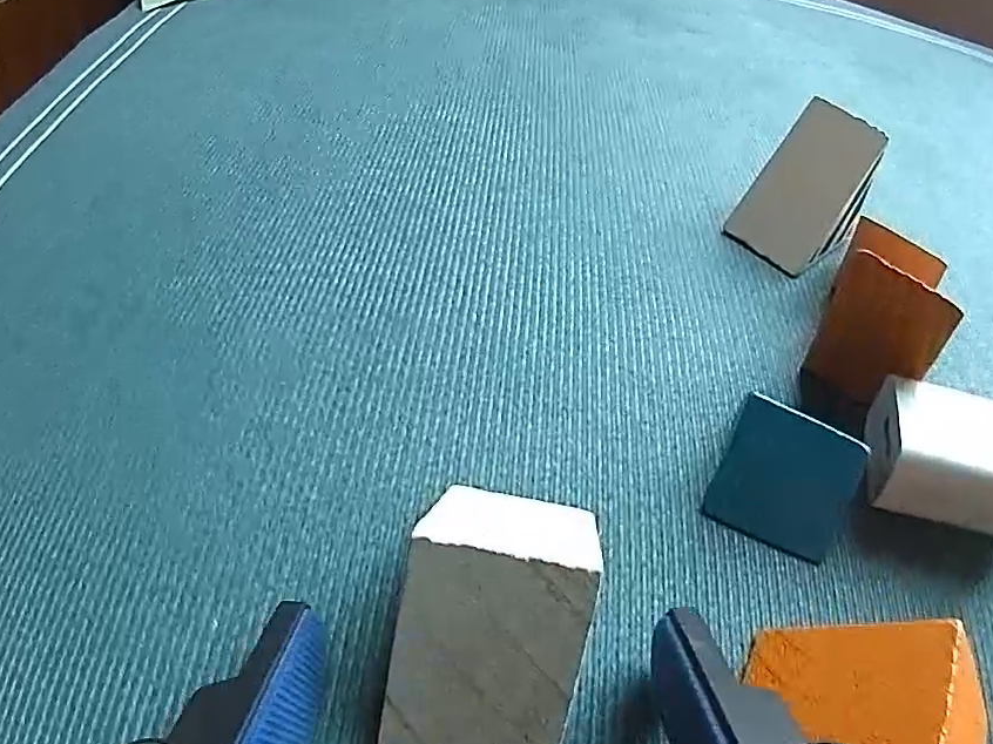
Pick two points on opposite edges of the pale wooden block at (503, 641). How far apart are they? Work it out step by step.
Actual span: about 2.9 cm
Edges: (394, 619), (582, 657)
Span in the image = sqrt((582 - 394)^2 + (657 - 619)^2) = 192 px
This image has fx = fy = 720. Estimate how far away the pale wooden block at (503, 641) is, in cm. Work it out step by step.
Distance from the camera = focal length * actual span / span in the image = 720 * 2.9 / 192 = 10.9 cm
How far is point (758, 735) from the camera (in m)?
0.081
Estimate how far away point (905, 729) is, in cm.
9.1
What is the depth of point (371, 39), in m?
0.303
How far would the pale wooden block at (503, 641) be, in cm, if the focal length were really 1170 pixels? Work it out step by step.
Distance from the camera = focal length * actual span / span in the image = 1170 * 2.9 / 192 = 17.7 cm
